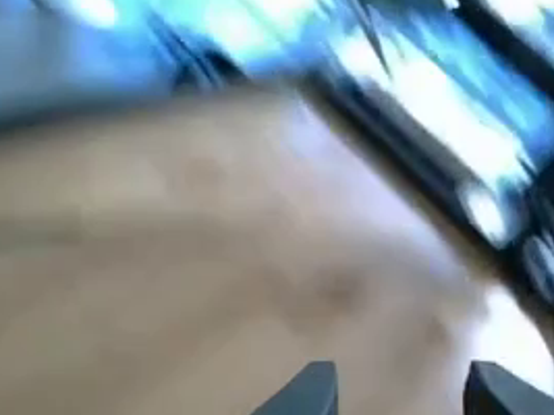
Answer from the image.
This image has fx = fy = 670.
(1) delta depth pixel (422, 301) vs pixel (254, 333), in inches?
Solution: About 5.4 inches.
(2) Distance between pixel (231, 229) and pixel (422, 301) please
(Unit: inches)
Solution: About 8.4 inches.
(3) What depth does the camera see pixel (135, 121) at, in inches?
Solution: About 25.3 inches.
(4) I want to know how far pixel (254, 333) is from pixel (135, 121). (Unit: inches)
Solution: About 9.3 inches.
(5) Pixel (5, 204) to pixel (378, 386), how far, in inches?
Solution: About 13.0 inches.
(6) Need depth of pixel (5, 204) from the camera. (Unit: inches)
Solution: About 19.9 inches.
